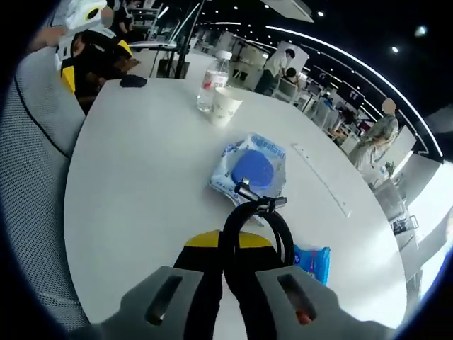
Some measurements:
Confirm or deny: the paper cup is wider than 4 centimeters. True or false? -> True.
What's the depth to the paper cup? -> 31.0 centimeters.
